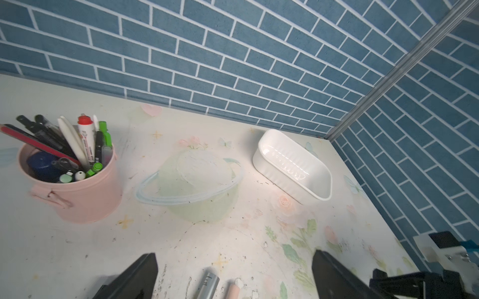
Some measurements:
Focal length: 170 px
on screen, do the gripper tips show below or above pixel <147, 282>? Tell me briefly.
In the photo, the gripper tips are above pixel <147, 282>.
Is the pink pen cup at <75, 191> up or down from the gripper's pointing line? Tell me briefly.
Shift down.
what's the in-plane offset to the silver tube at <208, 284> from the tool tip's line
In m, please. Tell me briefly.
0.042 m left and 0.213 m down.
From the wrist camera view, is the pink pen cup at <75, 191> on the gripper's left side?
Yes
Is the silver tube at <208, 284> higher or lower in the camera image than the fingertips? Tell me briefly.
The silver tube at <208, 284> is lower in the camera image.
